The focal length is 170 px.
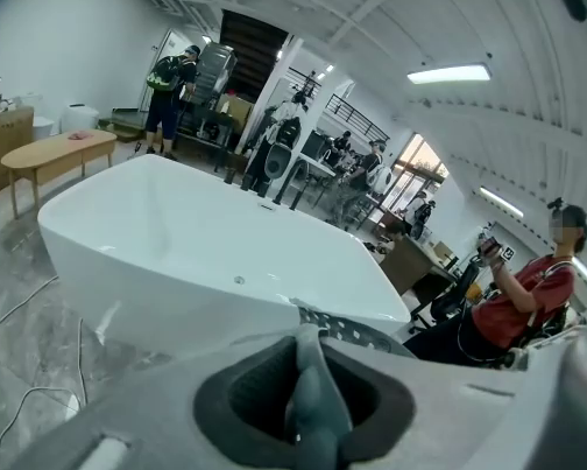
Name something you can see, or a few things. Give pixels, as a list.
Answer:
- grey strip [310,407]

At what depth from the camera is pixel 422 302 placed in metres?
1.658

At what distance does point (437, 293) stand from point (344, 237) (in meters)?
1.505

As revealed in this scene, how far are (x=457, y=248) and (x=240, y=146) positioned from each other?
19.528ft

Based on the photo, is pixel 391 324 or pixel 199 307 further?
pixel 391 324

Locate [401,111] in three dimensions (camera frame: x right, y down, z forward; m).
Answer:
(2.119, -2.531, 2.801)

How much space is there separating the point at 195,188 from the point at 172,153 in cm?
226.8

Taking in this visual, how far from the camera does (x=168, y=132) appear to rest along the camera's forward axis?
1867 mm

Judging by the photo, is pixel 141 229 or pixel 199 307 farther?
pixel 141 229

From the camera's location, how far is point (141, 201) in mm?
702

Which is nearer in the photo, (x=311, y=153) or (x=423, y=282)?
(x=423, y=282)

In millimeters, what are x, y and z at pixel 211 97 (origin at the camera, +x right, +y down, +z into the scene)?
(-1281, -2167, 2243)

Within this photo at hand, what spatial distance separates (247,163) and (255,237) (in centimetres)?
226.5

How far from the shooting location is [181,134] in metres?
2.220

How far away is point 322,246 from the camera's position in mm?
1102

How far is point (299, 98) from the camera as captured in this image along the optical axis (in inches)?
75.37

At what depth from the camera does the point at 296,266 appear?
3.654ft

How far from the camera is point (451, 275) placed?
142.6 cm
